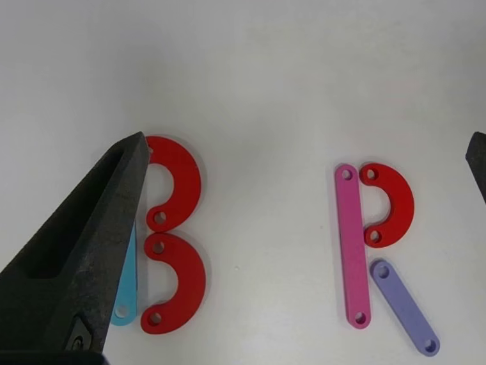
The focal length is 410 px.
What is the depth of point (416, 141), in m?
0.36
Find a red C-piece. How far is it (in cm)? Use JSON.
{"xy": [384, 233], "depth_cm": 33.8}
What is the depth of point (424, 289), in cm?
34.3
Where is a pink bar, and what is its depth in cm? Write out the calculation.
Location: (347, 185)
Edge pixels: (345, 164), (359, 328)
Size in pixels = sqrt((359 - 345)**2 + (328 - 164)**2) = 165 px
Physical size ~ 13.2 cm
Distance = focal length * physical size / size in pixels = 410 * 13.2 / 165 = 32.8 cm
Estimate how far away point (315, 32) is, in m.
0.36
